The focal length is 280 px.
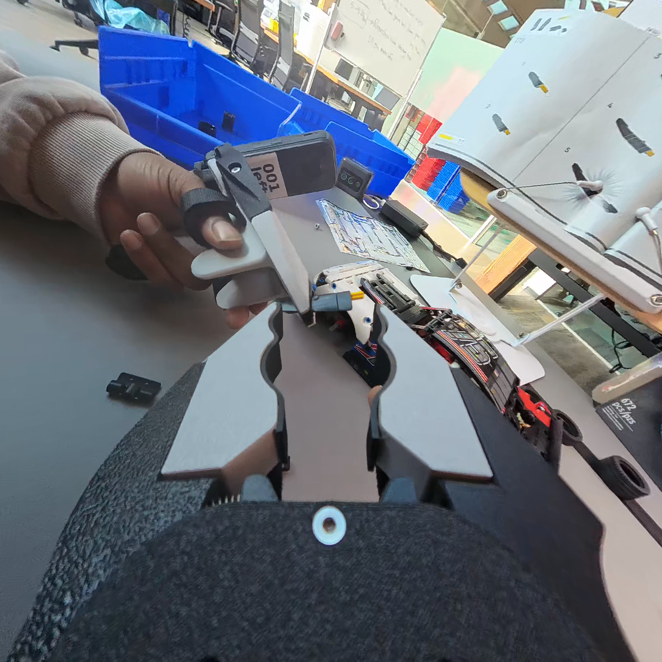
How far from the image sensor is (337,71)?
352.6 cm

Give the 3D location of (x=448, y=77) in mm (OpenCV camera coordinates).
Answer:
(1713, -3701, 4053)

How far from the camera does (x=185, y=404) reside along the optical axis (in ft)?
0.254

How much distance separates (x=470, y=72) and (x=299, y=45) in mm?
2351

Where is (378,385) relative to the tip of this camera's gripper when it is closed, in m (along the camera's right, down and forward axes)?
(0.044, 0.065, 0.108)

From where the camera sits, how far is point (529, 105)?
32.5cm

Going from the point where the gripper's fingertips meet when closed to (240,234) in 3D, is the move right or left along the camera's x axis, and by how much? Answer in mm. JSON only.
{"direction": "left", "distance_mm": 56}

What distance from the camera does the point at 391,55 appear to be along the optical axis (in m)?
2.461

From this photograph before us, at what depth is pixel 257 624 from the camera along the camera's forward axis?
1.54 inches

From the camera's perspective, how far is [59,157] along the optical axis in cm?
17.8

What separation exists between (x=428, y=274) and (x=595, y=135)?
0.261 metres

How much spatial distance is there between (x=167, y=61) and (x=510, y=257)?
2.562 meters

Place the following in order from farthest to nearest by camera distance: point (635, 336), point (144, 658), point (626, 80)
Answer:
point (635, 336) > point (626, 80) > point (144, 658)

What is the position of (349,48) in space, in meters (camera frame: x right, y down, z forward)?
(0.153, -2.395, 2.352)

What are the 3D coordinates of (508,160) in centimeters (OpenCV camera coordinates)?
(21.1, -20.3, 33.1)

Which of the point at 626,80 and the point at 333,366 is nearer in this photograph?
the point at 333,366

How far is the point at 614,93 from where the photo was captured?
29.8 centimetres

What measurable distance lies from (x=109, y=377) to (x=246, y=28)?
504.3 centimetres

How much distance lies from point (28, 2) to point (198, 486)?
4785mm

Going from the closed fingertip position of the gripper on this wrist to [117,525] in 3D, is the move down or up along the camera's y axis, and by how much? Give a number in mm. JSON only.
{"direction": "down", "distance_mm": 51}

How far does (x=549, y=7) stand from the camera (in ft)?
11.019

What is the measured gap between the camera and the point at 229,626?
39mm

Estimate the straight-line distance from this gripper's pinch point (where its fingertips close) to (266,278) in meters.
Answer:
0.068

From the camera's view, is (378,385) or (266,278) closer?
(266,278)

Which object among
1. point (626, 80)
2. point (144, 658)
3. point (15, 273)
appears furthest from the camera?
point (626, 80)

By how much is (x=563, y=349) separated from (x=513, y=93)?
305.7 cm

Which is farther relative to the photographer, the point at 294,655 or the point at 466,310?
the point at 466,310
